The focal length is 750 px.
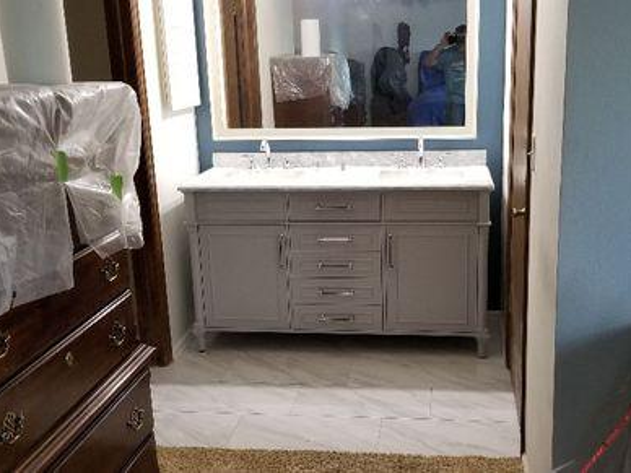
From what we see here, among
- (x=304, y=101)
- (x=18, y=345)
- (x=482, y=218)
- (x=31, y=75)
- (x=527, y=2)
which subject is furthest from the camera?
(x=304, y=101)

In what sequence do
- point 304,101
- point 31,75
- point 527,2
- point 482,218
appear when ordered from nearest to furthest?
point 31,75
point 527,2
point 482,218
point 304,101

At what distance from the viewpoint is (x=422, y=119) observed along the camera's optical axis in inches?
150

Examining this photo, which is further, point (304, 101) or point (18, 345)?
point (304, 101)

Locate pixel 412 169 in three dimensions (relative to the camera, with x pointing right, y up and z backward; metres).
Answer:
(0.48, 0.33, -3.70)

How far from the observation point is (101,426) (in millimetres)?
1653

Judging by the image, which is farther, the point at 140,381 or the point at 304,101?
the point at 304,101

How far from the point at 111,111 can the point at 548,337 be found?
1.11 m

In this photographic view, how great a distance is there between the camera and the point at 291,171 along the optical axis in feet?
12.4

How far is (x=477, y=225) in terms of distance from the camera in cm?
330

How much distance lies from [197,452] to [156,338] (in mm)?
845

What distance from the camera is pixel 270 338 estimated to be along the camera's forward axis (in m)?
3.77

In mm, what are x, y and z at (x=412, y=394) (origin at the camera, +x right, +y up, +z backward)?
(402, -655, -3105)

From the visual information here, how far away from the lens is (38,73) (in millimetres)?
1697

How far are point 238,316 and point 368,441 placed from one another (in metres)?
1.07

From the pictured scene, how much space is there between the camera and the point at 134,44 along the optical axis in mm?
3111

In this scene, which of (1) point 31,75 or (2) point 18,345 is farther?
(1) point 31,75

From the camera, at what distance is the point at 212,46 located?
12.6 ft

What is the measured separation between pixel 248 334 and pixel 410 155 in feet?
4.02

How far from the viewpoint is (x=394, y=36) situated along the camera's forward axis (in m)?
3.73

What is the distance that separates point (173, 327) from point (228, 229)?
55 cm

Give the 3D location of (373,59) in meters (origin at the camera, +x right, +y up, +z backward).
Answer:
(0.29, 0.89, -3.78)

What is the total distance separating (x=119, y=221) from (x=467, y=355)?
2.24 meters
